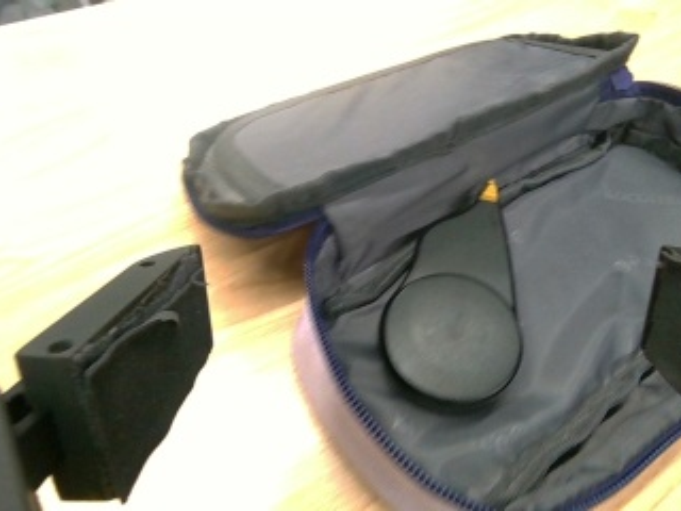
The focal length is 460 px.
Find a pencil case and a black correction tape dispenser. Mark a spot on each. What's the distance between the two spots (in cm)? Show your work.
Pencil case: pixel (624, 169), depth: about 23.2 cm
Black correction tape dispenser: pixel (450, 320), depth: about 16.0 cm
Offset across the image: about 11.9 cm
Depth offset = 23.2 - 16.0 = 7.2 cm
Straight-line distance = sqrt(offset across the image^2 + depth offset^2) = sqrt(11.9^2 + 7.2^2) = 13.9 cm
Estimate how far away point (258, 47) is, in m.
0.29
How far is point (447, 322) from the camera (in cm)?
16.0
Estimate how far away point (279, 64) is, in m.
0.28
